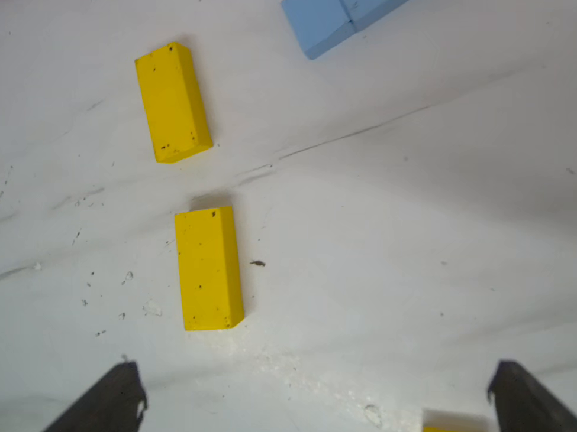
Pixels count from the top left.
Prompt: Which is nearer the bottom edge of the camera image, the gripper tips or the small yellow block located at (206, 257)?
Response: the gripper tips

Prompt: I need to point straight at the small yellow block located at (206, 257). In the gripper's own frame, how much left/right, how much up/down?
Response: 6 cm left and 5 cm down

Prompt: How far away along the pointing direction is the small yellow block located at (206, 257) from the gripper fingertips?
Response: 11 cm

